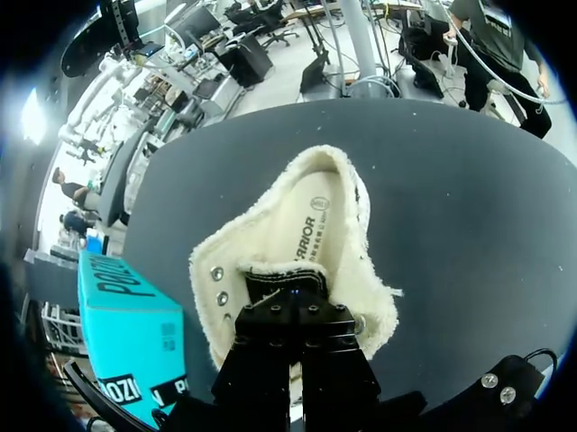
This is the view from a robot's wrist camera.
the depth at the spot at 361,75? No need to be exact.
717 millimetres
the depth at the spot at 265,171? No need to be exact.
231 millimetres
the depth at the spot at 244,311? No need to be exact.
81 millimetres
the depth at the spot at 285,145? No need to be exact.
231 millimetres
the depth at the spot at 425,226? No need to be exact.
142 millimetres
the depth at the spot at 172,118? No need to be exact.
2219 millimetres
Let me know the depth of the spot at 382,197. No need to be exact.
166 millimetres
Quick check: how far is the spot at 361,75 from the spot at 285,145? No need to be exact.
887 millimetres
